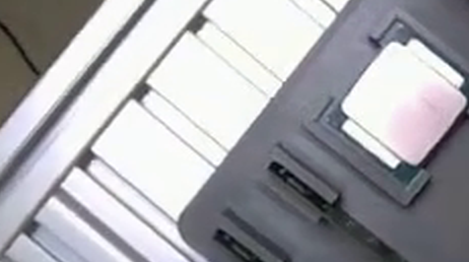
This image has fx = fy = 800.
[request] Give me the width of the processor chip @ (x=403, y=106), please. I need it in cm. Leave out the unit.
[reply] 4.2
